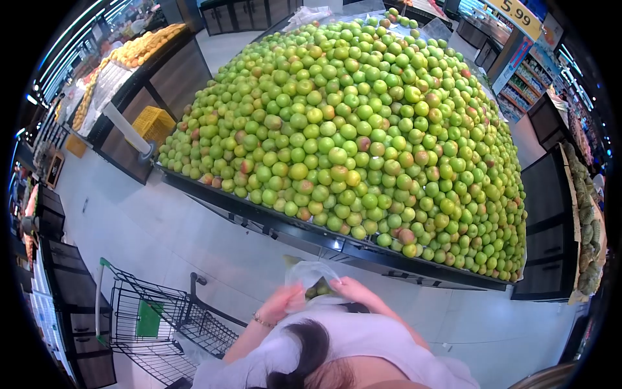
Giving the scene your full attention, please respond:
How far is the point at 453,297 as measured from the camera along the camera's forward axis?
3.680 feet

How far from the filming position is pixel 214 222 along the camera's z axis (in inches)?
53.07

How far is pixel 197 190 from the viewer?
633 mm

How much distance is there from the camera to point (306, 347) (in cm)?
18.4

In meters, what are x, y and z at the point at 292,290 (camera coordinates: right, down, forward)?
(-0.046, 0.187, 0.385)

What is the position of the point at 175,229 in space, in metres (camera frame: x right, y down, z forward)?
(-1.179, 0.235, 1.384)

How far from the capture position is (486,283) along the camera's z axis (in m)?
0.460

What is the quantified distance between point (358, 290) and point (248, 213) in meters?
0.422

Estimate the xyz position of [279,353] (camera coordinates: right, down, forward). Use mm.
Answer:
(-43, 184, 186)

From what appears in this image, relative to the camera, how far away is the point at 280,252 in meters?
1.337

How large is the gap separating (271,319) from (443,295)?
1421 mm

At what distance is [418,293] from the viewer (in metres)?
1.266

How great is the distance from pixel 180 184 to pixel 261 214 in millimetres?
377

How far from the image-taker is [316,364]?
0.163m

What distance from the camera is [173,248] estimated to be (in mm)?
1352
